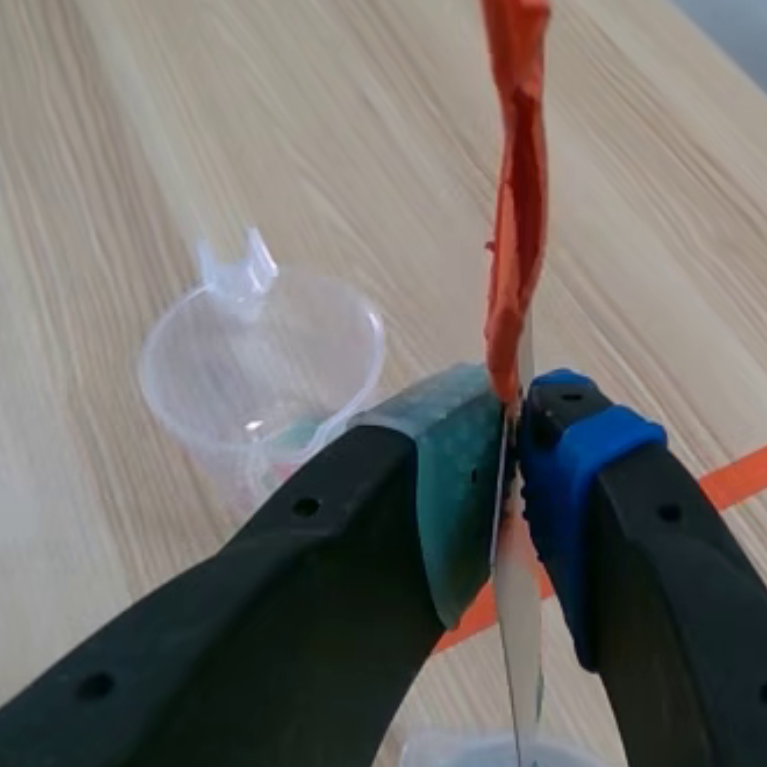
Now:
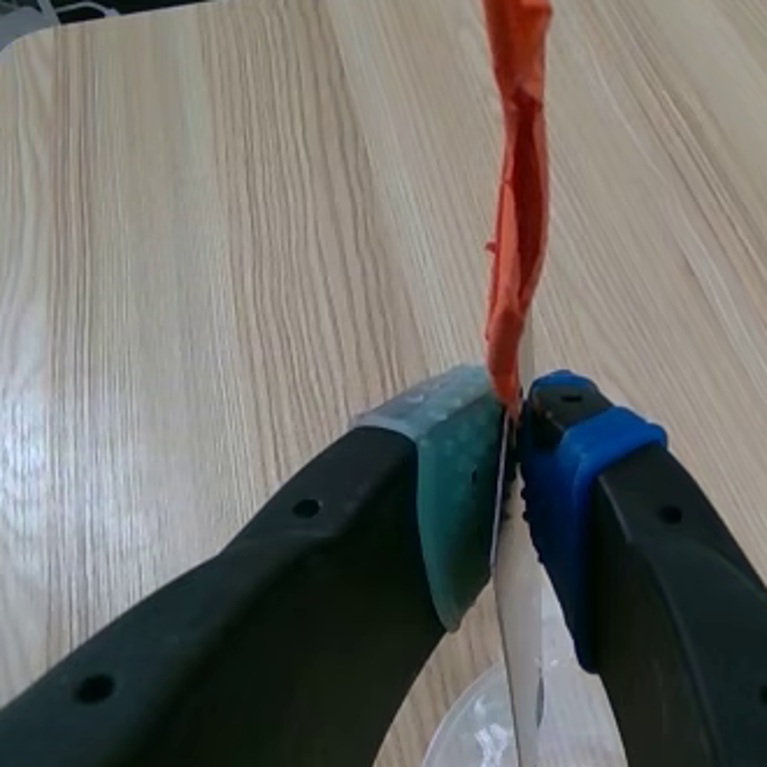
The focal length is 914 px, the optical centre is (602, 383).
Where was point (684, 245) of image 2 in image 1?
[366, 90]
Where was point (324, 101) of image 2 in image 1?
[50, 1]
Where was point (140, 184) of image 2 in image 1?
out of view
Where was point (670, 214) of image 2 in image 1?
[355, 70]
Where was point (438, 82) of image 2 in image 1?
out of view
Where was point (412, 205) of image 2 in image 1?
[138, 76]
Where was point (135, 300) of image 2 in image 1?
out of view
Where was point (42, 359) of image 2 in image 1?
out of view
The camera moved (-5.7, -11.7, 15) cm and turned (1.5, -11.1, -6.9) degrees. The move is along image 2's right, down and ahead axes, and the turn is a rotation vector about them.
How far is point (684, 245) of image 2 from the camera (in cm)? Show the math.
Same point in image 1: (366, 90)
Lens distortion: small
Corrected for the turn = (366, 90) rotated by (-1.5, 11.1, 6.9) degrees = (583, 109)
Parallax in y = 109 − 245 = -136 px
Pixels from centre = 109 − 383 = -274 px
Depth = (focal length × move down − pixels from centre × move ahead) / parallax = (914 × (-11.7) − (-274) × 15) / (-136) = (-10693.8 − (-4110)) / (-136) = -6583.8 / (-136) = 48.4 cm
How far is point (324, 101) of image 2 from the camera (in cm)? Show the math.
Same point in image 1: (50, 1)
Lens distortion: too large to triangulate
Estimated depth ≈ 54.2 cm
